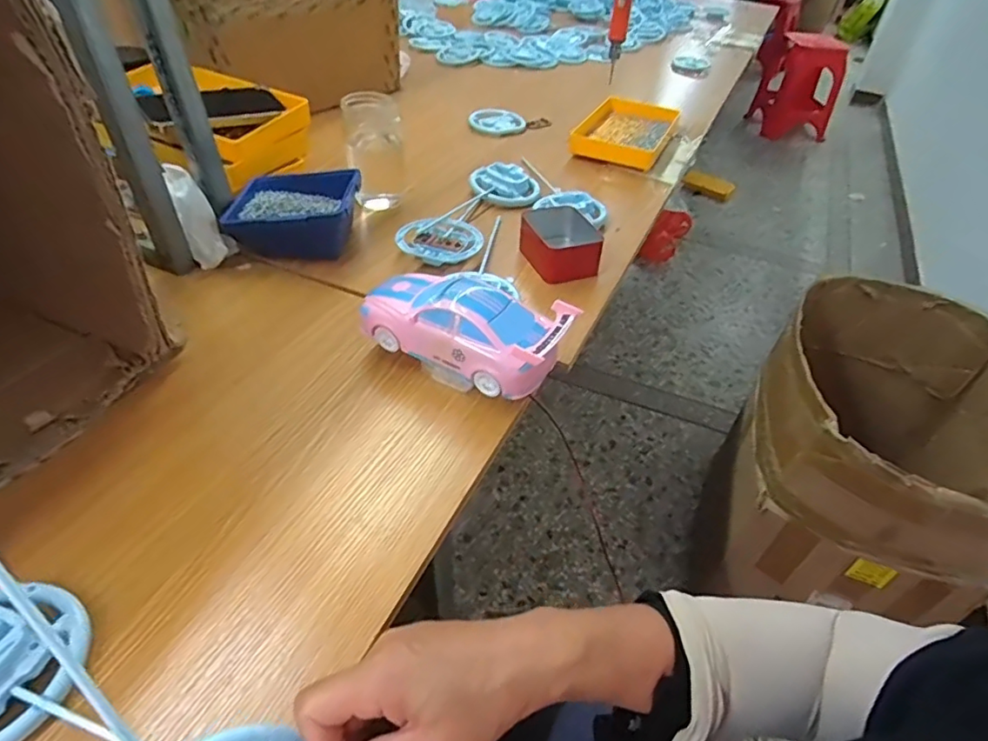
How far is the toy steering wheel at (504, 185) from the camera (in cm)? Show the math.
Endpoints: (468, 180), (540, 190)
Actual size ≈ 10.6 cm
Size in the image = √((540 - 468)² + (190 - 180)²) = 73 px
Focal length ≈ 560 px
Distance from the camera = focal length × actual size / size in the image = 560 × 10.6 / 73 = 81.3 cm
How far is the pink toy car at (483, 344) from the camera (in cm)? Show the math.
Endpoints: (374, 287), (553, 369)
Actual size ≈ 18.3 cm
Size in the image = √((553 - 374)² + (369 - 287)²) = 197 px
Distance from the camera = focal length × actual size / size in the image = 560 × 18.3 / 197 = 52.0 cm
